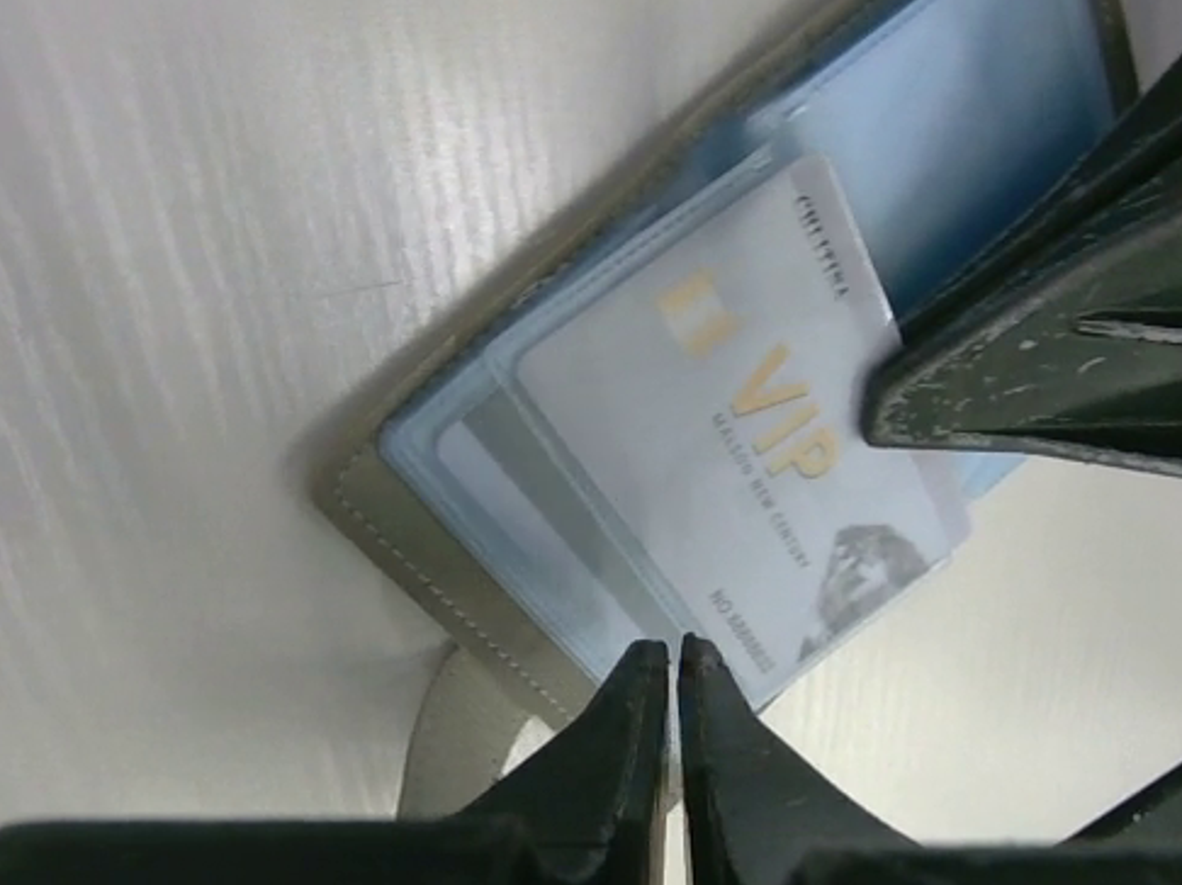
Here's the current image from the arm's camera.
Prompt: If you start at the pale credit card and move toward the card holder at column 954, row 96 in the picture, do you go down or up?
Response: up

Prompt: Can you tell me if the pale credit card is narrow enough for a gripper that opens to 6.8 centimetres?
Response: Yep.

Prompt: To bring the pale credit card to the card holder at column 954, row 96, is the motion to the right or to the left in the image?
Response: right

